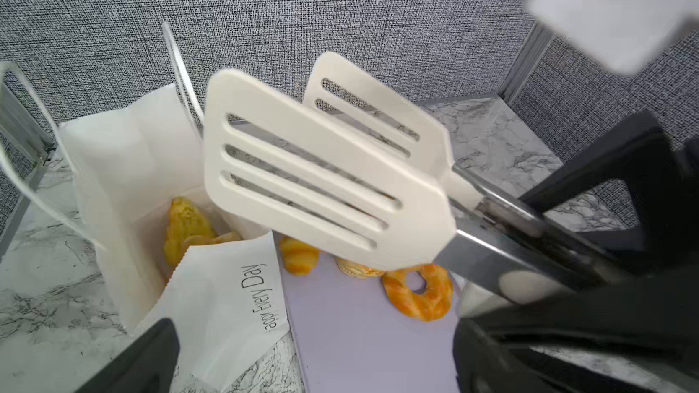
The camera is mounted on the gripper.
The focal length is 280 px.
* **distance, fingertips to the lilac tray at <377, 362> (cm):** 35.8
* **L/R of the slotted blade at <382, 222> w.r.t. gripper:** right
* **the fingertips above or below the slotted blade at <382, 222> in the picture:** below
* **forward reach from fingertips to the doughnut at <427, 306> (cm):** 22.1
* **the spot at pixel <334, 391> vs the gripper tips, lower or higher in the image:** lower
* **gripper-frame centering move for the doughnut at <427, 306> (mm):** right: 171 and down: 257
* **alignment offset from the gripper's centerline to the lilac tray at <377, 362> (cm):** right: 9.1 and down: 30.0
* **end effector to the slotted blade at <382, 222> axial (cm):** 2.2
